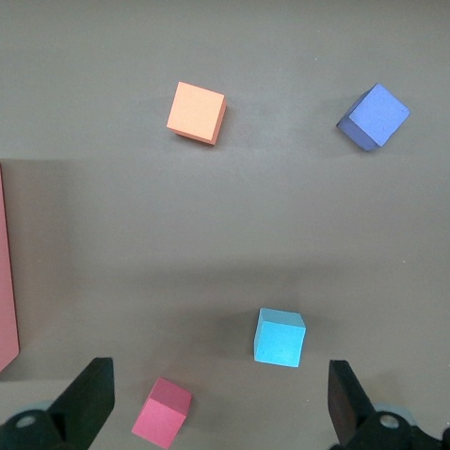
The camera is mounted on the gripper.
If we cropped this photo down to only its right half, would the top block near <377, 113> still be in it? Return JSON.
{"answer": "yes"}
If a tape measure were stretched from the orange cube near <198, 107> to the top block near <377, 113>, which way would it unroll in the image, right or left? Return JSON.
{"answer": "right"}
